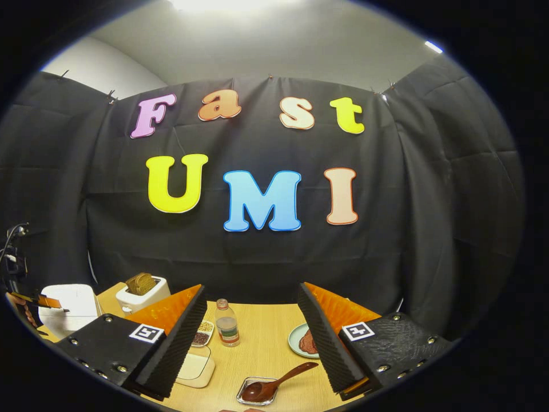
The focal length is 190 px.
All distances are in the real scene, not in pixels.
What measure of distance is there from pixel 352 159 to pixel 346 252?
0.51m

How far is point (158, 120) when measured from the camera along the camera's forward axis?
73.7 centimetres

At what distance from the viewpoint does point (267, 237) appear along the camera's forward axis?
77.2 cm

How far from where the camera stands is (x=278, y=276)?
75.9 centimetres

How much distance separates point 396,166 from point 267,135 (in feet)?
2.38

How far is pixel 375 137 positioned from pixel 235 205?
0.88m

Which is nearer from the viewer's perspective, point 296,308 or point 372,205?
point 296,308

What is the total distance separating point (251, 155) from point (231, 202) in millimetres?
257

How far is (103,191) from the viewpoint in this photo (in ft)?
2.12

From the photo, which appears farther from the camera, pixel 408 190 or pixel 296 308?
pixel 408 190

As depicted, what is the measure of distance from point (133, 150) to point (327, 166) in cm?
98.7

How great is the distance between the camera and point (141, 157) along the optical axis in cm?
71.7

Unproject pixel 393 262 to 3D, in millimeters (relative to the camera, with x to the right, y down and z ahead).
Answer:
(641, 330, 781)

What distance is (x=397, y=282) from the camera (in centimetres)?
75.8

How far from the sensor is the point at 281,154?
81.2cm

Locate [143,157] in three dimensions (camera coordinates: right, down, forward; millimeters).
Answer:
(-643, -284, 720)

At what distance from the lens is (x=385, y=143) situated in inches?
34.00

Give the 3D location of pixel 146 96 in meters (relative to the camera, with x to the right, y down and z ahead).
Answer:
(-0.716, -0.746, 0.692)

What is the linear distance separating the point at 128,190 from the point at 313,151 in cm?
93.7

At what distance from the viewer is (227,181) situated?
2.529 feet

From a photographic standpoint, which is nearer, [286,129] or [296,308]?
[296,308]
